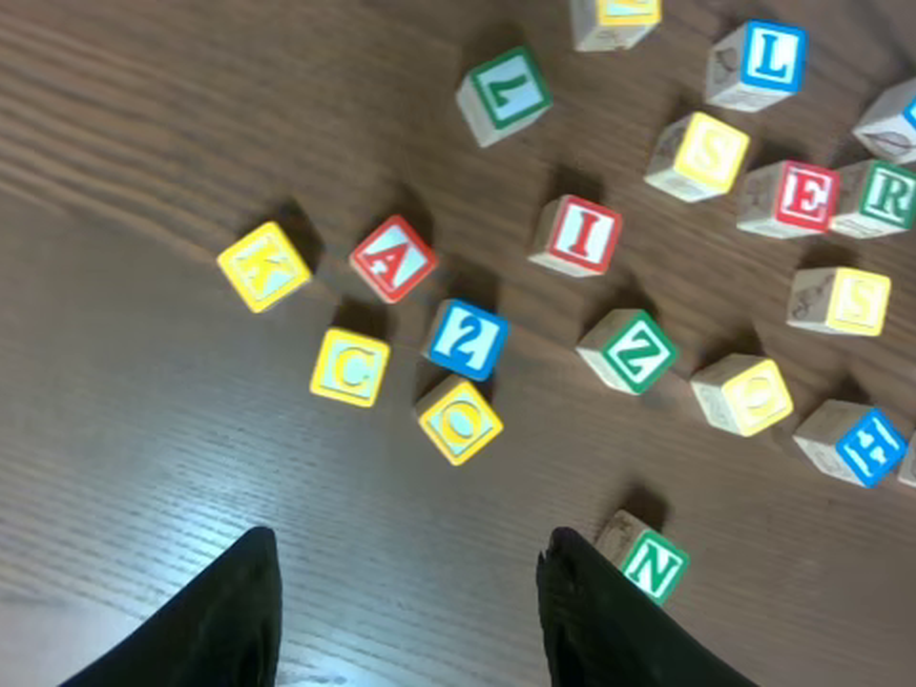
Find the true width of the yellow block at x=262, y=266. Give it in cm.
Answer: 3.1 centimetres
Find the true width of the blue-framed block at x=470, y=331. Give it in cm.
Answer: 3.4 centimetres
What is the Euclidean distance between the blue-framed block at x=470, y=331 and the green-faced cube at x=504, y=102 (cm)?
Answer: 10.4 centimetres
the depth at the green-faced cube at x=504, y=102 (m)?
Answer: 0.279 metres
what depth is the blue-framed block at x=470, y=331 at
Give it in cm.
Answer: 28.4 centimetres
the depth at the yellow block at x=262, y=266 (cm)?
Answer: 27.2 centimetres
